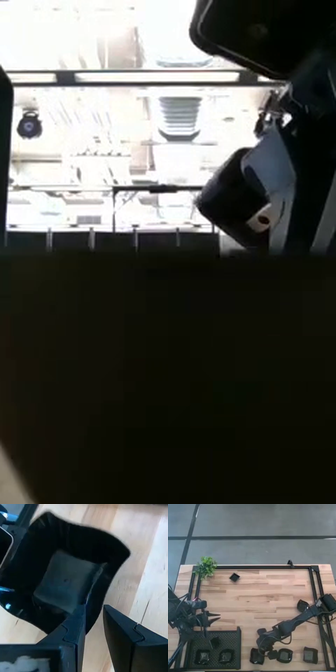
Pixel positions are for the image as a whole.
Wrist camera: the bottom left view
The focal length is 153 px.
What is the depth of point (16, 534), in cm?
17.4
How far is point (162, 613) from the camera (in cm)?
12.2
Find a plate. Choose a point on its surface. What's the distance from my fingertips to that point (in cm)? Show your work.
Where the fingertips would meet: at (97, 612), depth ≈ 10.9 cm
Plate: at (60, 583), depth ≈ 15.0 cm
Ahead = object depth − fingertip depth = 15.0 − 10.9 = 4.1 cm
Right of the fingertips ≈ -3.2 cm
Down from the fingertips ≈ -2.2 cm
Total distance = √(ahead² + right² + down²) = √(4.1² + (-3.2)² + (-2.2)²) = 5.6 cm
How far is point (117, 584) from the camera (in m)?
0.137
